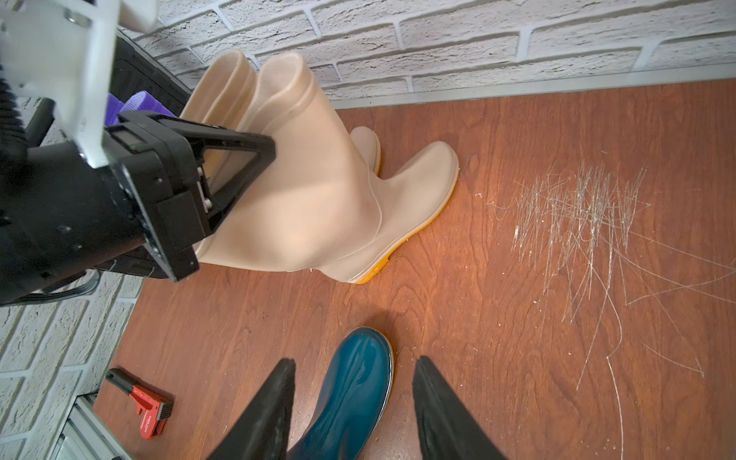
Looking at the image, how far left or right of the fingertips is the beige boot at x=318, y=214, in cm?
3.6 cm to the left
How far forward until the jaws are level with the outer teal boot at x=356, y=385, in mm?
140 mm
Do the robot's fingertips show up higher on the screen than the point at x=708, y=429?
yes
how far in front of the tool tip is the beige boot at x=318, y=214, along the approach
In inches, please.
6.1 in
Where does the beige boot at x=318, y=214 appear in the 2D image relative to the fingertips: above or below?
above
